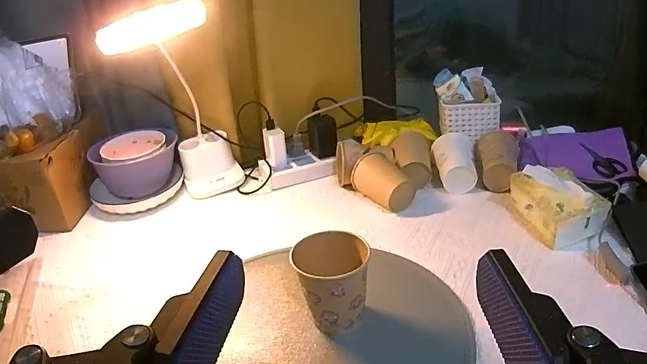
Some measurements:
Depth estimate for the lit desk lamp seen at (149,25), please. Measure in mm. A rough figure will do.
463 millimetres
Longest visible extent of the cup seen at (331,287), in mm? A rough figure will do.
99 millimetres
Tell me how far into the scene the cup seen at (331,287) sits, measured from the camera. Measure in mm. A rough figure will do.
331 millimetres
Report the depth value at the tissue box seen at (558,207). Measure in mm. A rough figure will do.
450 millimetres
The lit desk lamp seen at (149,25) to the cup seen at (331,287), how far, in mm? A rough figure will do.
402 millimetres
